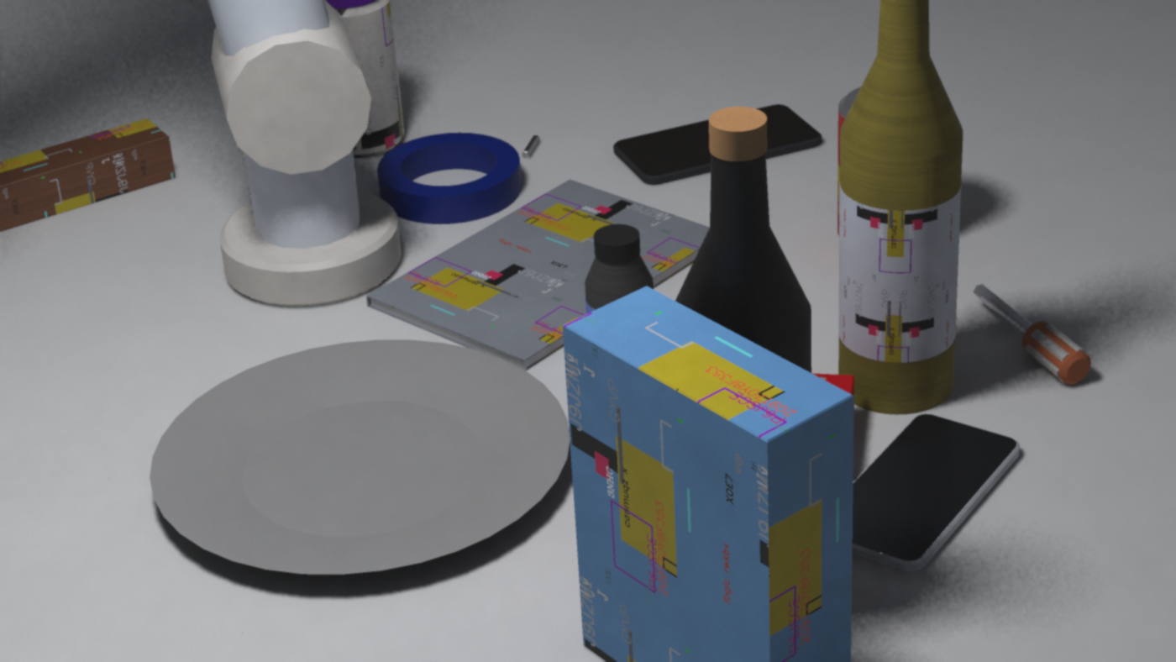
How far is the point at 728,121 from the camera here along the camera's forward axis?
1.15 metres

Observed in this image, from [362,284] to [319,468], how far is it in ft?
0.75

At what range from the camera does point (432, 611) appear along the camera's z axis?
1304mm

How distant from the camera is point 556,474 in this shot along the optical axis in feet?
4.55

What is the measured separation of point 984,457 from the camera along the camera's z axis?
1.40 meters

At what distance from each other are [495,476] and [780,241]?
1.202ft

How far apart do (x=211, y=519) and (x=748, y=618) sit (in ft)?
1.31

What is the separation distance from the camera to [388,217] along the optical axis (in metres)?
1.66

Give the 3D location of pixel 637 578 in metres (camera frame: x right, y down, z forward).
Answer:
(0.027, 0.132, 1.195)

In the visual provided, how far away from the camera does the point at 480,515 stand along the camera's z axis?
136.3cm

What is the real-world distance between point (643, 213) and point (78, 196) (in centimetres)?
45.1

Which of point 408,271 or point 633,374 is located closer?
point 633,374

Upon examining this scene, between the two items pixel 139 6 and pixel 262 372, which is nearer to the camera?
pixel 262 372

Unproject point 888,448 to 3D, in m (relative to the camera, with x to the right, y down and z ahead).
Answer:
(0.189, 0.074, 1.410)

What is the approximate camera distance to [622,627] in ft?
4.03

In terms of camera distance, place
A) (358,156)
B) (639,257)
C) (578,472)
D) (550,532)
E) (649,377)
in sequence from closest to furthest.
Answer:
1. (649,377)
2. (578,472)
3. (550,532)
4. (639,257)
5. (358,156)

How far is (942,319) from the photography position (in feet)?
4.70
